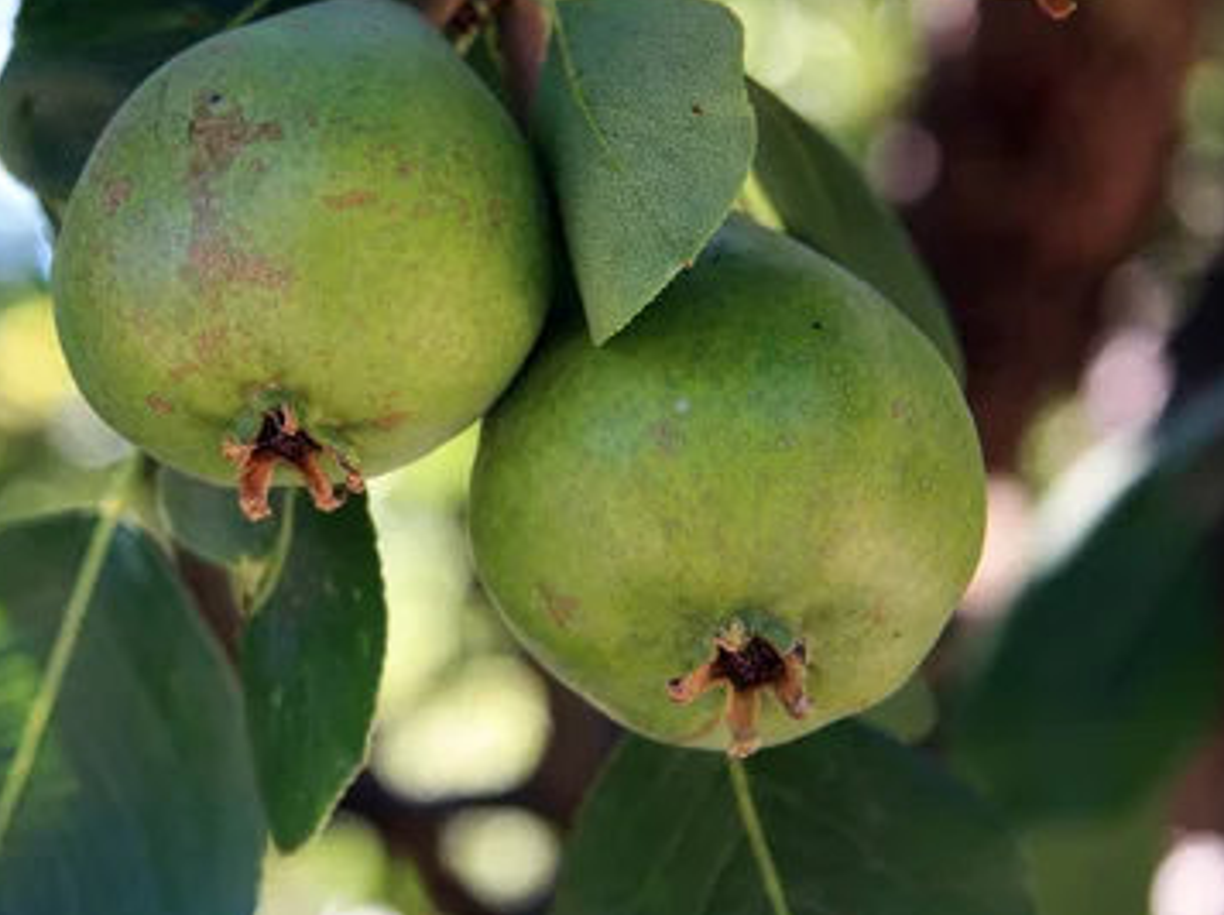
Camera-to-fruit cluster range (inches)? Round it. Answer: 13 inches.
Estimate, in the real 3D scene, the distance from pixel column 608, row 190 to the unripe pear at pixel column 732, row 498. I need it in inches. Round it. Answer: 1 inch.
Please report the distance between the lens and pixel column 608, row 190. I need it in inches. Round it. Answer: 13 inches.
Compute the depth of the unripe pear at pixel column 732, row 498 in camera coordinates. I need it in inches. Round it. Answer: 13 inches.
